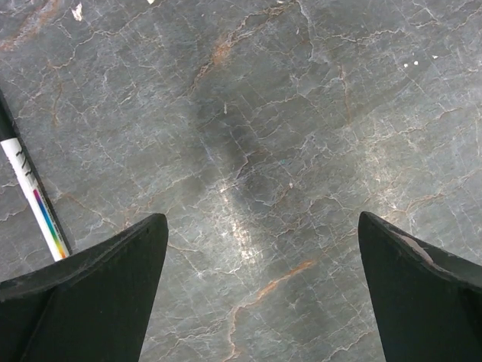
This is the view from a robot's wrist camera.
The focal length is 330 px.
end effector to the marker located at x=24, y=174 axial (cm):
6.7
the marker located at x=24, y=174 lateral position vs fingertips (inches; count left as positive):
6.5
